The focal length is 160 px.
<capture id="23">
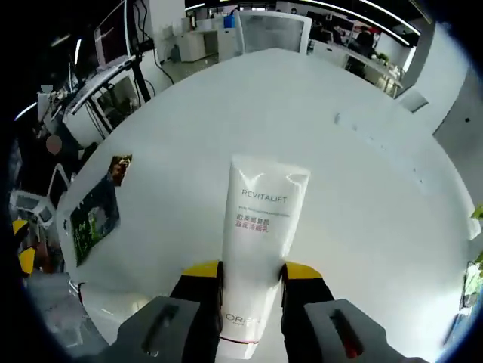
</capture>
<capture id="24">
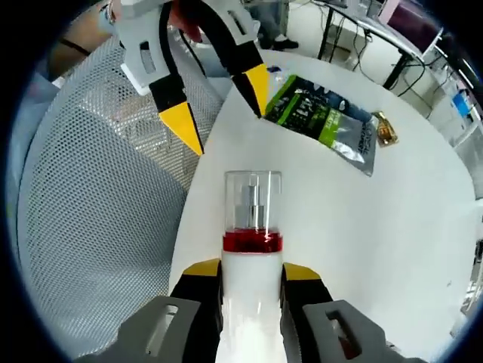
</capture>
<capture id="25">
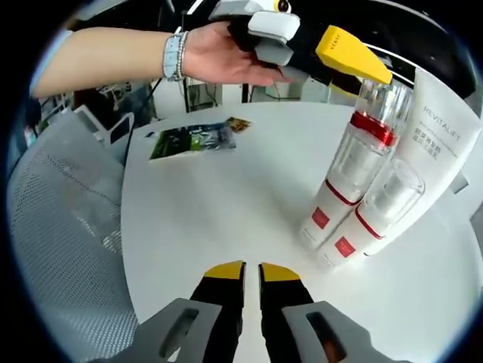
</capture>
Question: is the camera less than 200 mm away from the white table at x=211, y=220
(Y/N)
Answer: Y

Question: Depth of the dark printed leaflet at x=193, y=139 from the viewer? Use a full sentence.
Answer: From the viewpoint of this photo, the dark printed leaflet at x=193, y=139 is 277 mm away.

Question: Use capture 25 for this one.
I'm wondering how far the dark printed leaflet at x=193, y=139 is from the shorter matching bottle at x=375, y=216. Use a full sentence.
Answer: The segment joining the shorter matching bottle at x=375, y=216 and the dark printed leaflet at x=193, y=139 has a length of 296 mm.

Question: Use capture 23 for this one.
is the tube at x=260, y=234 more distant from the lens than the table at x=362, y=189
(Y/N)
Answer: N

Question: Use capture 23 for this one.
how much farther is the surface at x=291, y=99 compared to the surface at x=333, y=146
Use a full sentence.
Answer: The front-to-back separation from the surface at x=333, y=146 back to the surface at x=291, y=99 is 66 mm.

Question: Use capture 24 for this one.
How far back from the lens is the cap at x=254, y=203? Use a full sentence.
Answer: The depth of the cap at x=254, y=203 is 94 mm.

